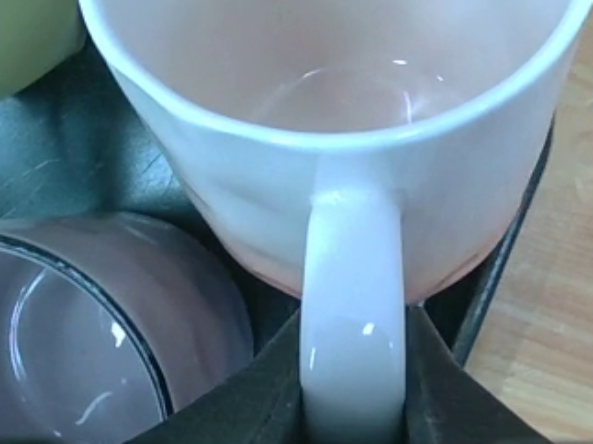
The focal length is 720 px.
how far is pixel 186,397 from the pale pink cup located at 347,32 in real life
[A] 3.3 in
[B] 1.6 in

[A]

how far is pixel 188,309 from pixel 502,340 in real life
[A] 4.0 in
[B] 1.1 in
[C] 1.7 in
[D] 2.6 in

[A]

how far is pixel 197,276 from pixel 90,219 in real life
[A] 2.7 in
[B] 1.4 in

[B]

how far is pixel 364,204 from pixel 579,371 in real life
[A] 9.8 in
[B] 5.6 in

[B]

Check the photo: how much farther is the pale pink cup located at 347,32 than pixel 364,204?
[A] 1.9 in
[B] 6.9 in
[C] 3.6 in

[A]

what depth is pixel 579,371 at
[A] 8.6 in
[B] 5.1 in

[A]

